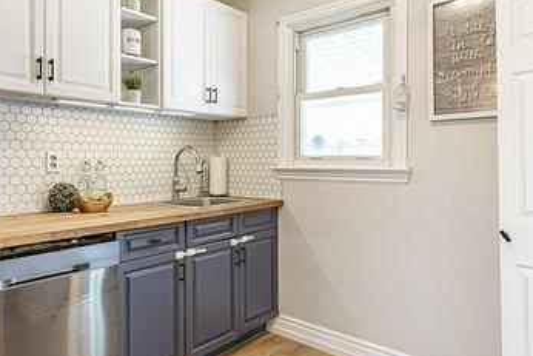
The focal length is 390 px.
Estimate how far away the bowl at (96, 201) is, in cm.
217.0
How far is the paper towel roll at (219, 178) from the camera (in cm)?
305.5
